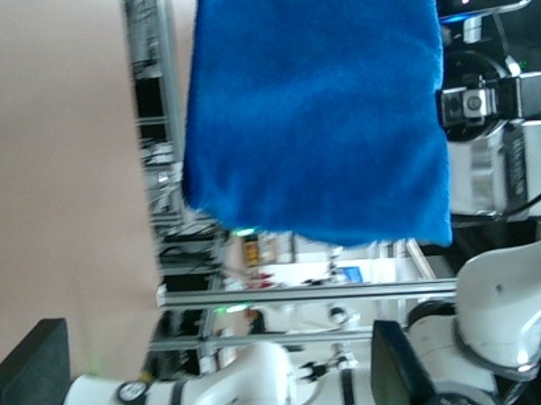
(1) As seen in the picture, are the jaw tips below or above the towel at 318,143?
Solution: Below
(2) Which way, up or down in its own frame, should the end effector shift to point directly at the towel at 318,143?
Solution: Up
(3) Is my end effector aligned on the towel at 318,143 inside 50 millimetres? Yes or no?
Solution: No
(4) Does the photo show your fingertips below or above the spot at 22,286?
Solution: Below
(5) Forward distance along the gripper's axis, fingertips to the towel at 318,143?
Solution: 13.1 centimetres
